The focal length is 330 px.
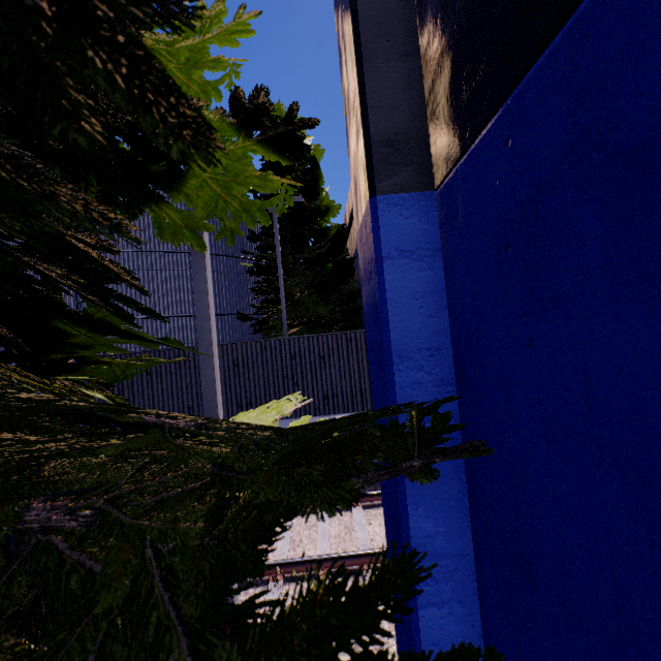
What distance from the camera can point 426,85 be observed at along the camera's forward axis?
8.19 ft

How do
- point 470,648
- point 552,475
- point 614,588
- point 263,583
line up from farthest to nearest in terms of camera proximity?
point 263,583 → point 552,475 → point 614,588 → point 470,648

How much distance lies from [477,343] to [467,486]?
3.72 feet

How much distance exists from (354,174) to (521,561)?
3.16 meters

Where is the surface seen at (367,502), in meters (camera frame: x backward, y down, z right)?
(-7.78, 4.05, 0.86)

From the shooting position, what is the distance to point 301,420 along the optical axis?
312cm

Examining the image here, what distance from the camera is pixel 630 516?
1.10m

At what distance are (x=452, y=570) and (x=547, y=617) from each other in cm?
90

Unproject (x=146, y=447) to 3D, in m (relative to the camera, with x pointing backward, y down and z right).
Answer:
(-0.95, 0.34, -0.53)

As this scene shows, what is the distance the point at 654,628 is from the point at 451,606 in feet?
5.66

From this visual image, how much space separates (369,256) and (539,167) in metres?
1.50

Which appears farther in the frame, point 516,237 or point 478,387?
point 478,387

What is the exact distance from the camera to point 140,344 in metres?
3.64

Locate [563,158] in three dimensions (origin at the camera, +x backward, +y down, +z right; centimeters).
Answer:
(-125, -65, 88)

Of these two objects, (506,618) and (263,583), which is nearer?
(506,618)

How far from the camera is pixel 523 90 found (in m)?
1.43

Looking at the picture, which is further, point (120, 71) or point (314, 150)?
point (314, 150)

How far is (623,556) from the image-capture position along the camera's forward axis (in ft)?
3.76

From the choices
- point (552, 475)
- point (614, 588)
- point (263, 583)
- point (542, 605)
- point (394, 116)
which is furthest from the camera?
point (263, 583)

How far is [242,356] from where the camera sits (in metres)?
9.70

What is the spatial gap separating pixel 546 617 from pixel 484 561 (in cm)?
66

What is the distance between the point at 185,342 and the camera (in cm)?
1587

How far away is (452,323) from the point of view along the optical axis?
2.41 meters
